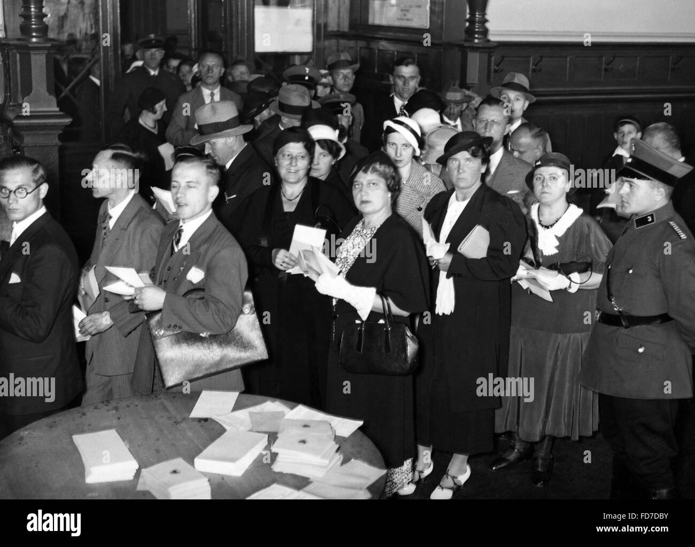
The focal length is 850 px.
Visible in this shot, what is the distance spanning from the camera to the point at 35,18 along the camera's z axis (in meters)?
5.98

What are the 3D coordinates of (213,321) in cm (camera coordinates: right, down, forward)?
(-54, 19, 339)

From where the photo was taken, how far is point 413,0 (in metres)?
9.46

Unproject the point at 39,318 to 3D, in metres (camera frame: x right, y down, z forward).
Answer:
(-1.25, 0.18, 3.46)

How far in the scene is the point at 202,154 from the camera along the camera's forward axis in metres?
3.71

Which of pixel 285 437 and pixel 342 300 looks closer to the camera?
pixel 285 437

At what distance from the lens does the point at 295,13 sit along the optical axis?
1051 cm

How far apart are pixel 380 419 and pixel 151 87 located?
3.99m

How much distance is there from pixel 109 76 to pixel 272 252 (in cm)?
577

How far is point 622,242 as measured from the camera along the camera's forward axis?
3.77 m

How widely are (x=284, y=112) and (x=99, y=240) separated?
6.89 ft

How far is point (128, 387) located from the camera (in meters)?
3.98

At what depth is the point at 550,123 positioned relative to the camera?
30.6 ft

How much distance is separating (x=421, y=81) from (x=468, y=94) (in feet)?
7.87

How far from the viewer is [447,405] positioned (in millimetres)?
4242

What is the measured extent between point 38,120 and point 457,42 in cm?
452

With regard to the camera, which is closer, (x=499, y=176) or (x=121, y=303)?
(x=121, y=303)

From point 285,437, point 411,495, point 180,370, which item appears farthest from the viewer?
point 411,495

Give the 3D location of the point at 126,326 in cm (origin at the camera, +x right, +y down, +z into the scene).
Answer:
(-99, 24, 381)

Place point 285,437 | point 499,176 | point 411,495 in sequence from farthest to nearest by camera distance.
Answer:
point 499,176 > point 411,495 > point 285,437

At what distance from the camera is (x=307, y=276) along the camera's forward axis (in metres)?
4.08

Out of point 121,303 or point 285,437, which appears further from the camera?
point 121,303
